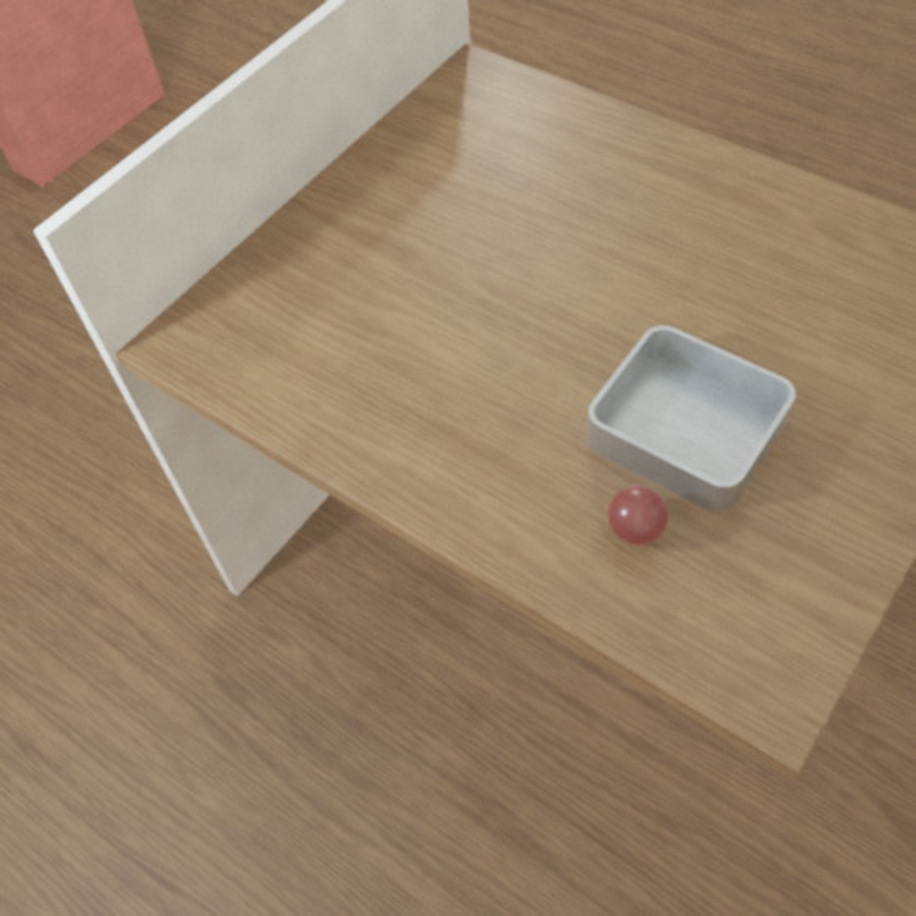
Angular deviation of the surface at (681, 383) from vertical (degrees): 90
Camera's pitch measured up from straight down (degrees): 34
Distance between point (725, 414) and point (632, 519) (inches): 9.0
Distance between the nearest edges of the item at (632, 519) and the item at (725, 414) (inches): 1.4
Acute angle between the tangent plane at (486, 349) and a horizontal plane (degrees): 0
